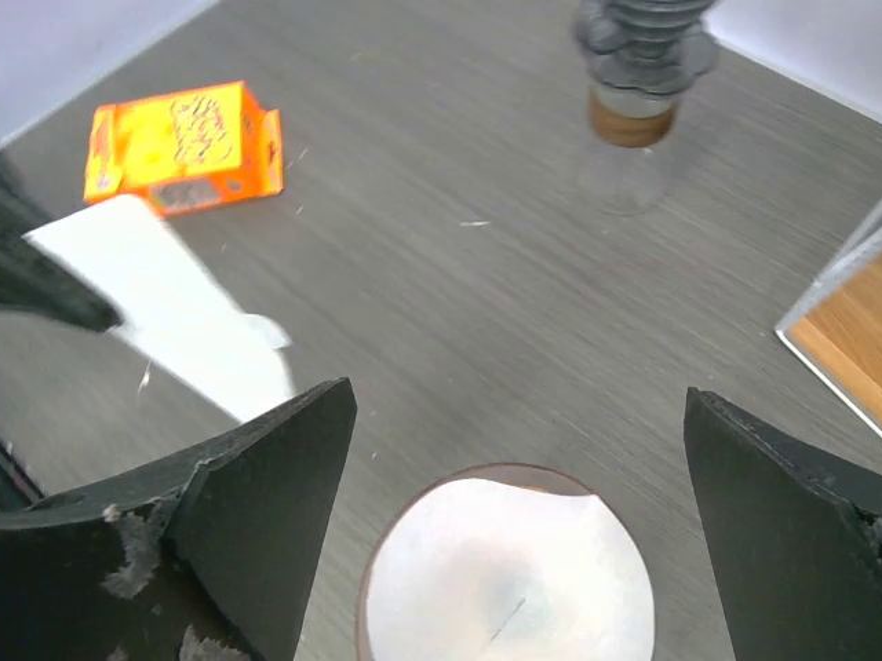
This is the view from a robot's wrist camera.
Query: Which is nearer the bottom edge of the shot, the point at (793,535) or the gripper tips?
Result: the point at (793,535)
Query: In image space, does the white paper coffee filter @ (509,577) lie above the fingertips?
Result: no
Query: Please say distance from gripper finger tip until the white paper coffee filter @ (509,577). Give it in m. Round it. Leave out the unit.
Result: 0.11
